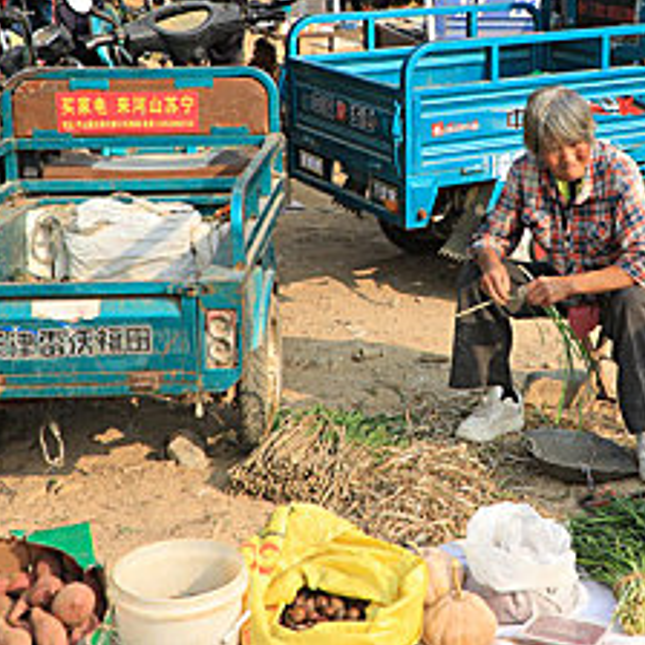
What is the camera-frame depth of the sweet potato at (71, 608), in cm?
331.1
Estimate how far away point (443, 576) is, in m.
3.77
